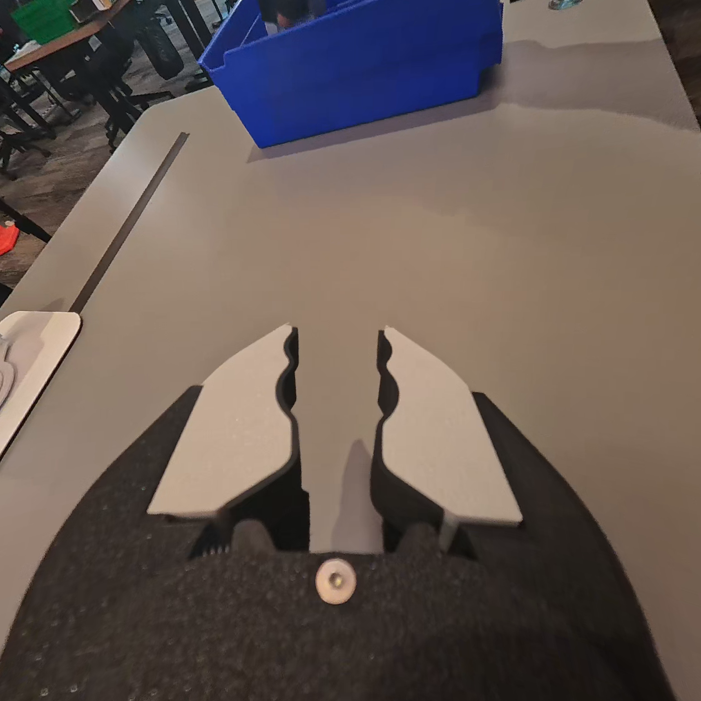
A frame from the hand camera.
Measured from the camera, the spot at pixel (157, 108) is 621 millimeters away.
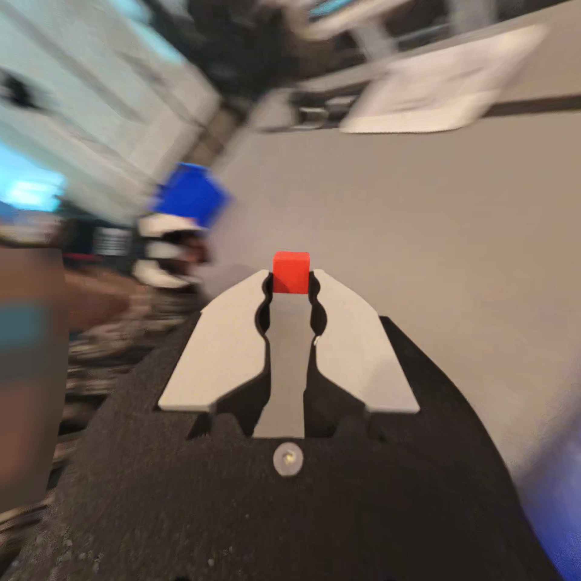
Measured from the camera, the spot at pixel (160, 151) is 4150 millimeters away.
